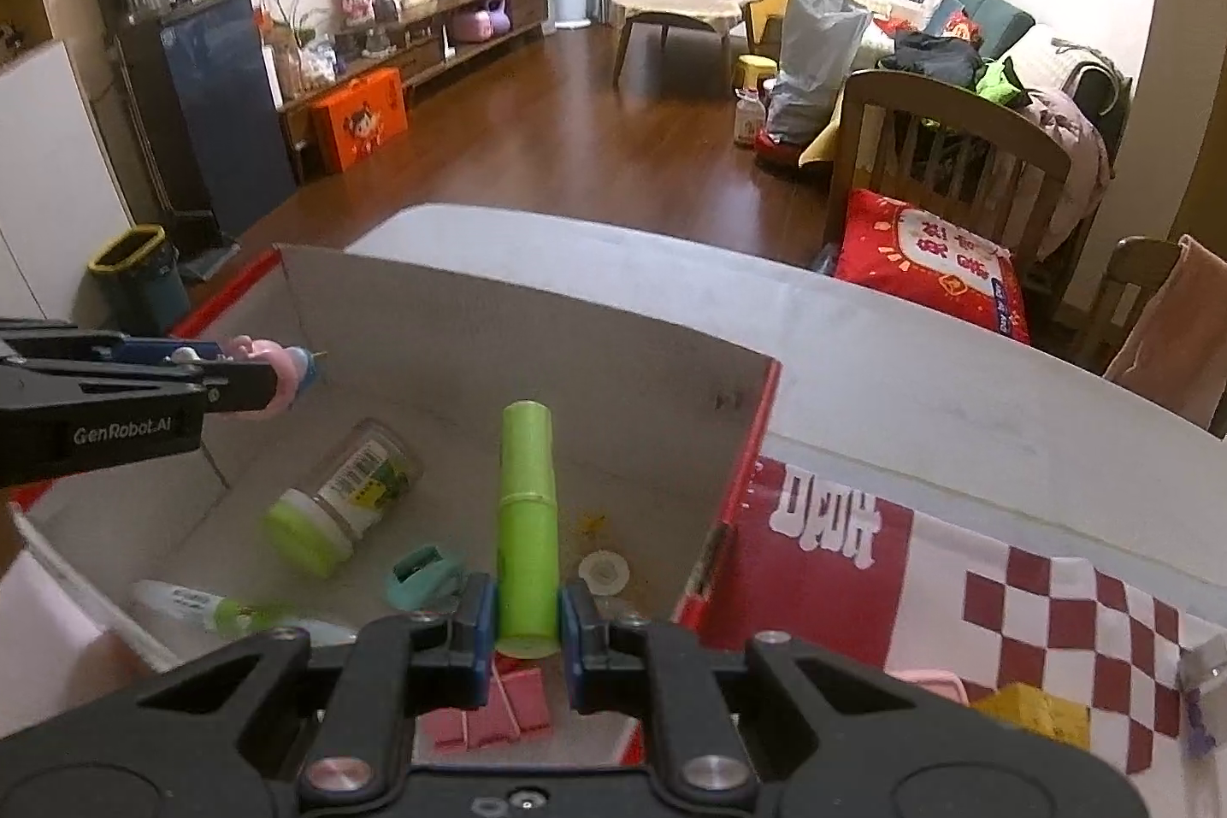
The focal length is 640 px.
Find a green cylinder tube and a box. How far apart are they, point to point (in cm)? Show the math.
Green cylinder tube: at (528, 526), depth ≈ 15.0 cm
Box: at (510, 321), depth ≈ 30.0 cm
Offset across the image ≈ 7.8 cm
Depth offset = 30.0 − 15.0 = 15.0 cm
Straight-line distance = √(offset across the image² + depth offset²) = √(7.8² + 15.0²) = 16.9 cm
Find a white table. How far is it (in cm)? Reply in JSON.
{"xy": [929, 373], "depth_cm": 38.3}
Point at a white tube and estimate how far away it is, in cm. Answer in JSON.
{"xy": [219, 612], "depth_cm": 28.3}
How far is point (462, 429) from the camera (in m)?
0.371
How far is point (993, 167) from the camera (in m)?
1.186
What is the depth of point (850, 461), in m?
0.339
